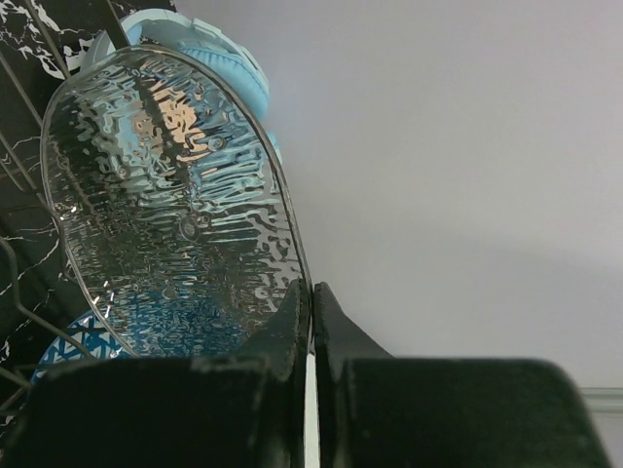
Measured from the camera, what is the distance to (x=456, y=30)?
1.243ft

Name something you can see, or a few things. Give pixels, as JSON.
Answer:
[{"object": "clear glass plate", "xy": [170, 195]}, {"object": "blue patterned bowl", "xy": [68, 356]}]

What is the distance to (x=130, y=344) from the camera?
199 millimetres

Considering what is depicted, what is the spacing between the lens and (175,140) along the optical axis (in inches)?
5.95

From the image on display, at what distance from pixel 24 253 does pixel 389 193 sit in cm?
37.9

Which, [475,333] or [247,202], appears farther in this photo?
[475,333]

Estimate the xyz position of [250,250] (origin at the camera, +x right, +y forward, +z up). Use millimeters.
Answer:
(-27, 158, -5)

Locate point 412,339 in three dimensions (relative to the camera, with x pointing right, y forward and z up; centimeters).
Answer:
(15.3, 60.3, -16.1)

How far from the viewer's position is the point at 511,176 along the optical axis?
1.425 feet

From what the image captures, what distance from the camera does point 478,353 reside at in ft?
1.899

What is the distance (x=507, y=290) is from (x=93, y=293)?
48.9cm

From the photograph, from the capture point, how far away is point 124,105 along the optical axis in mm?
152

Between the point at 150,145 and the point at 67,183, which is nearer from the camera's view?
the point at 150,145

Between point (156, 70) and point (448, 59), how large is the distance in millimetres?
343

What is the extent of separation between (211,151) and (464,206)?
0.390 meters

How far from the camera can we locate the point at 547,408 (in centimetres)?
3.0

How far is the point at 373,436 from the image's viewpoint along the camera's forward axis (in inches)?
1.15

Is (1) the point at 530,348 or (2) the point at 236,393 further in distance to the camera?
(1) the point at 530,348
